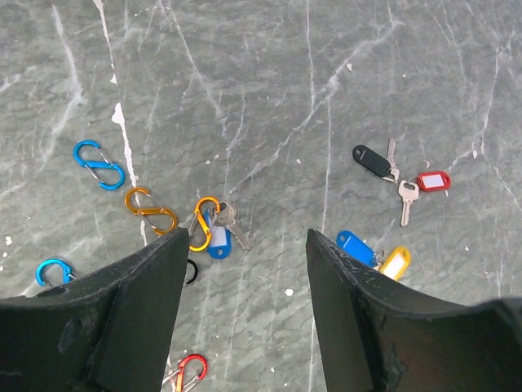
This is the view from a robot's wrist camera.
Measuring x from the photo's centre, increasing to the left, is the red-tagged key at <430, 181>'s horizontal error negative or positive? negative
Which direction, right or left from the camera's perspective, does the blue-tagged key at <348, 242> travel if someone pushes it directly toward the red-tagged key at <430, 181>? right
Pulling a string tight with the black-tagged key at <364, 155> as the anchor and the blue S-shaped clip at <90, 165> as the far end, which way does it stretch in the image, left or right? left
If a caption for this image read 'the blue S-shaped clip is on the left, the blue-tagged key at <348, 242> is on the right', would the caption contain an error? no
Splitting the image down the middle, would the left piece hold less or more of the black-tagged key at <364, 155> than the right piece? less
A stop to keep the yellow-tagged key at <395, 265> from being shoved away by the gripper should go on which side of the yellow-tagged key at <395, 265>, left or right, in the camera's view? right
